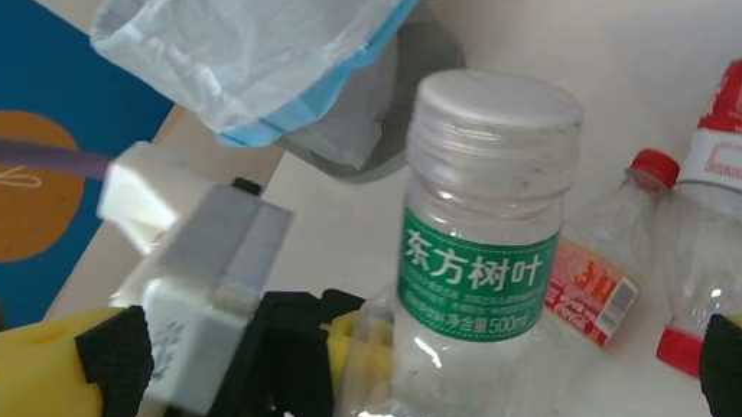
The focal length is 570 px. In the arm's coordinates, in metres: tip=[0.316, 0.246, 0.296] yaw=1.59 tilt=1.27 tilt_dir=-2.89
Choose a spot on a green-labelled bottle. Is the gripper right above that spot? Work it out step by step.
Green-labelled bottle: at (485, 266)
Where the gripper would land: below the image
Gap right in the image ≈ -0.003 m
Gap up in the image ≈ 0.026 m
Image right, in the arm's axes = (cos(yaw), sin(yaw)) = (cos(1.59), sin(1.59)) = (-0.019, 1.000)
Image up, in the arm's axes = (-sin(yaw), cos(yaw)) = (-1.000, -0.019)
Move = gap right × image right + gap up × image up = -0.003 × (-0.019, 1.000) + 0.026 × (-1.000, -0.019) = (-0.026, -0.003) m
Goal = tip + move = (0.316, 0.246) + (-0.026, -0.003) = (0.290, 0.243) m
Length of the move = √((-0.026)² + (-0.003)²) = 0.026 m
Lined up (within 0.02 m)? 0.026 ≥ 0.02, so no
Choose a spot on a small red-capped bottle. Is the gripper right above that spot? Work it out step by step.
Small red-capped bottle: at (608, 273)
Where the gripper would land: below the image
Gap right in the image ≈ -0.037 m
Gap up in the image ≈ 0.125 m
Image right, in the arm's axes = (cos(yaw), sin(yaw)) = (cos(1.59), sin(1.59)) = (-0.019, 1.000)
Image up, in the arm's axes = (-sin(yaw), cos(yaw)) = (-1.000, -0.019)
Move = gap right × image right + gap up × image up = -0.037 × (-0.019, 1.000) + 0.125 × (-1.000, -0.019) = (-0.124, -0.039) m
Goal = tip + move = (0.316, 0.246) + (-0.124, -0.039) = (0.192, 0.207) m
Length of the move = √((-0.124)² + (-0.039)²) = 0.130 m
Lined up (within 0.02 m)? 0.130 ≥ 0.02, so no
